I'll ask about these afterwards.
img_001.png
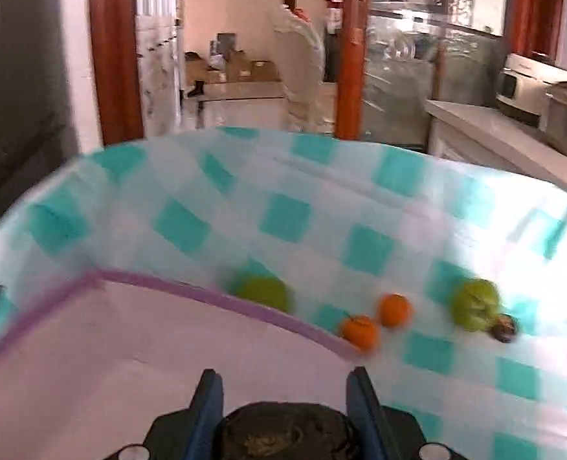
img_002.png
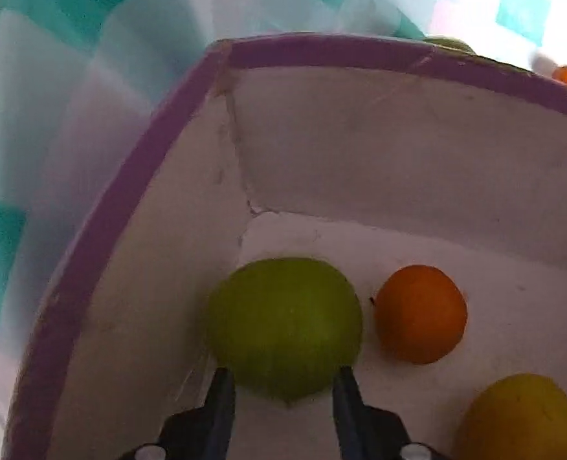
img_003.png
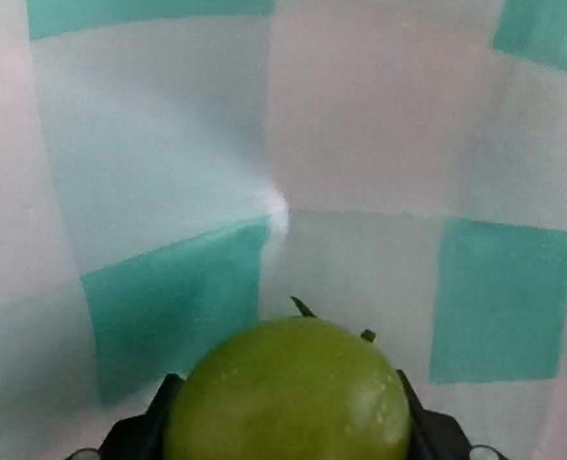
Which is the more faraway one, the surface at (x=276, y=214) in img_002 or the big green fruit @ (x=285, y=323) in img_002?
The surface at (x=276, y=214) in img_002.
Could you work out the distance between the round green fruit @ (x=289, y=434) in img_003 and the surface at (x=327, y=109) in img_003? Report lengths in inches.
Around 4.2 inches.
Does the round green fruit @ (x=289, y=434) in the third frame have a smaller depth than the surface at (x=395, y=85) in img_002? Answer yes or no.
Yes.
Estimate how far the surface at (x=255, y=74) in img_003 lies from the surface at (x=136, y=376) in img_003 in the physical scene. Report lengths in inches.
Around 4.9 inches.
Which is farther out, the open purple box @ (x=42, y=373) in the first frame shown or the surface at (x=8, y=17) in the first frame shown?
The surface at (x=8, y=17) in the first frame shown.
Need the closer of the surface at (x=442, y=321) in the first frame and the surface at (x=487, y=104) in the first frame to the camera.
The surface at (x=442, y=321) in the first frame.
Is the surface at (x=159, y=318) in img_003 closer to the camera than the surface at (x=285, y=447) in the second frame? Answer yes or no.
Yes.
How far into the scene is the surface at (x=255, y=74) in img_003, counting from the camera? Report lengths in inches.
Around 5.4 inches.
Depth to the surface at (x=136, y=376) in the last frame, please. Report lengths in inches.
Around 5.6 inches.
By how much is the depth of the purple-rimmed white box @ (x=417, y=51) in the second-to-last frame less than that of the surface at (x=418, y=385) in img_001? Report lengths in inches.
9.6 inches.
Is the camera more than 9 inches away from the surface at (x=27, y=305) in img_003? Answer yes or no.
No.
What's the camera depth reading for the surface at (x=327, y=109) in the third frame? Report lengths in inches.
Around 5.4 inches.
